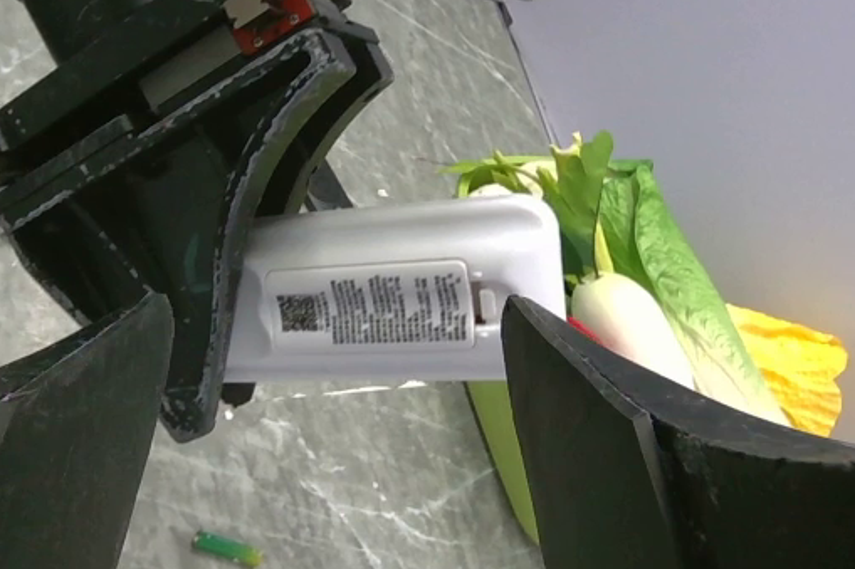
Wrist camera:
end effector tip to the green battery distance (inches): 12
